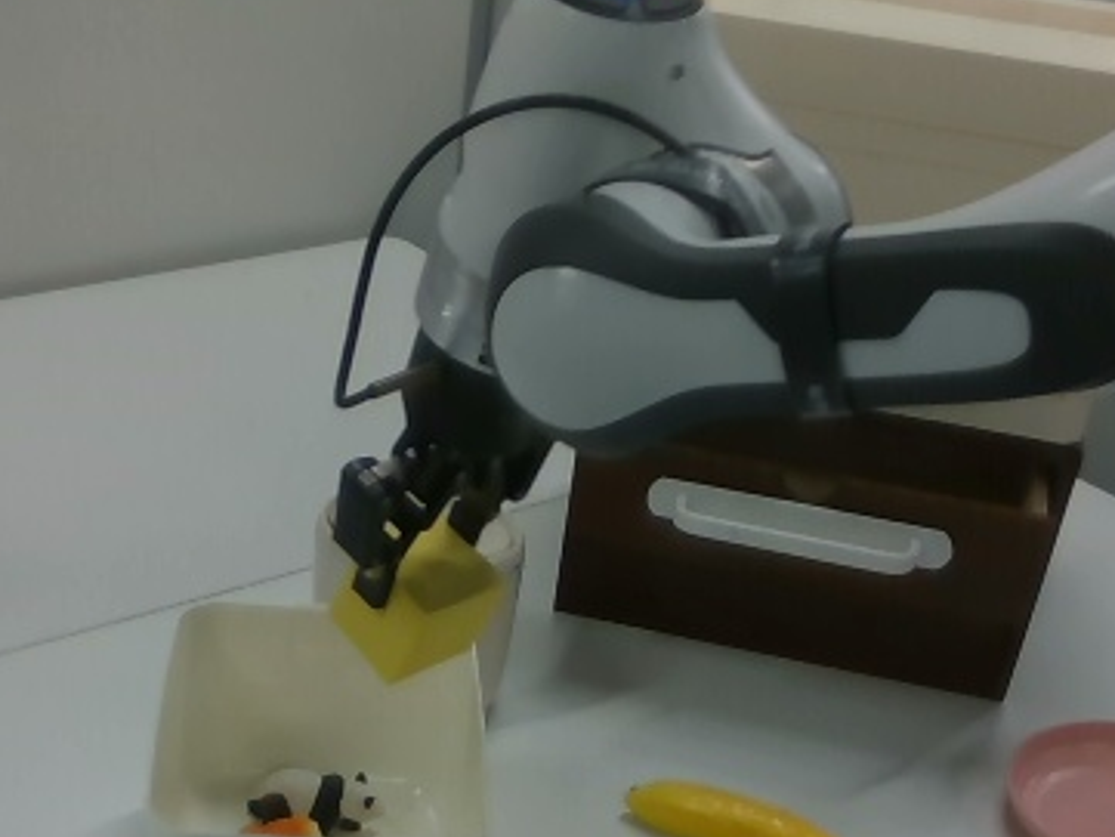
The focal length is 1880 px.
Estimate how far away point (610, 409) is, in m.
0.726
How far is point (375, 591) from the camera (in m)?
1.000
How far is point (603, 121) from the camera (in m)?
0.775
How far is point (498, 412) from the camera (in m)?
0.898
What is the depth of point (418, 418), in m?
0.918
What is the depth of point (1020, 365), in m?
0.642
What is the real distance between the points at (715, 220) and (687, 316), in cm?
6.1
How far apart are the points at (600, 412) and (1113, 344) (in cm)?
19.1
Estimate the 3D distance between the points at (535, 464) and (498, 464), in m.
0.051
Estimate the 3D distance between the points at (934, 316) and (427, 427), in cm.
32.1
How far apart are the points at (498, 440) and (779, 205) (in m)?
0.203
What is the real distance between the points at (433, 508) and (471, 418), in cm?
6.7
